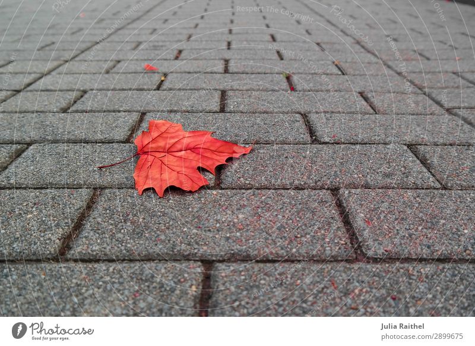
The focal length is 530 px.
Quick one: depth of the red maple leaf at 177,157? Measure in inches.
18.2

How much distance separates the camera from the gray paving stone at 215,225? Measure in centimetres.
39.2

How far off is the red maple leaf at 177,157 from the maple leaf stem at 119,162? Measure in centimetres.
5.6

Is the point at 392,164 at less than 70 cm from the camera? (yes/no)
yes

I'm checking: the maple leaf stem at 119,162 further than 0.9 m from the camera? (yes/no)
no

